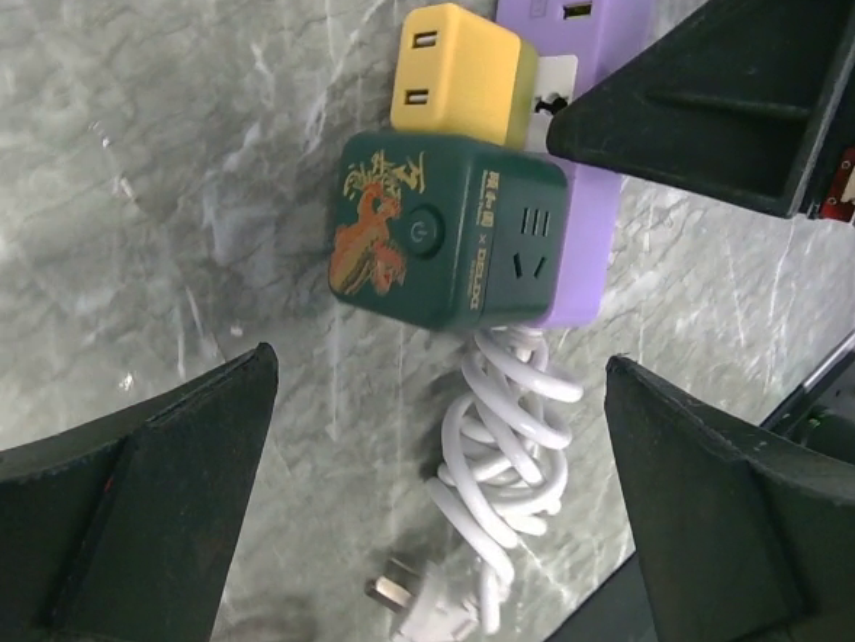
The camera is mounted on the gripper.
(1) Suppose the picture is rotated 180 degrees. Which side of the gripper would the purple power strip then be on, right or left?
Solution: left
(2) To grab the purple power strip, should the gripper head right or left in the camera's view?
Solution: right
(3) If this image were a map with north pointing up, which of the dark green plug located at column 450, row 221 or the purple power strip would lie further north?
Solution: the purple power strip
